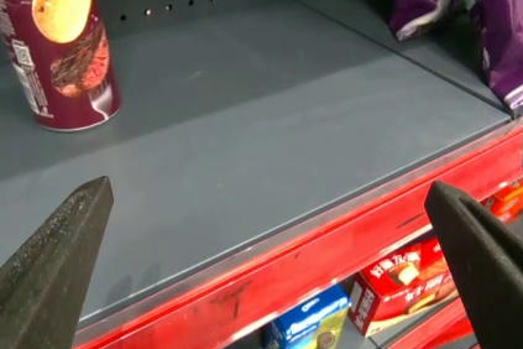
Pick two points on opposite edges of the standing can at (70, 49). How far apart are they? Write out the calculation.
True size ≈ 5.9 cm
Edge pixels: (12, 64), (107, 41)
Apparent size = √((107 - 12)² + (64 - 41)²) = 98 px
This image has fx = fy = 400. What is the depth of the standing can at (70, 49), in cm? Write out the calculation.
Distance from the camera = focal length × true size / apparent size = 400 × 5.9 / 98 = 24.1 cm
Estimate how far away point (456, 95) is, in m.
0.34
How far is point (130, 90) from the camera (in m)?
0.31
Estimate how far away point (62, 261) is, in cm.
9.2
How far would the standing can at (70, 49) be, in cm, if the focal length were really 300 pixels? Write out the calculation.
Distance from the camera = focal length × true size / apparent size = 300 × 5.9 / 98 = 18.1 cm
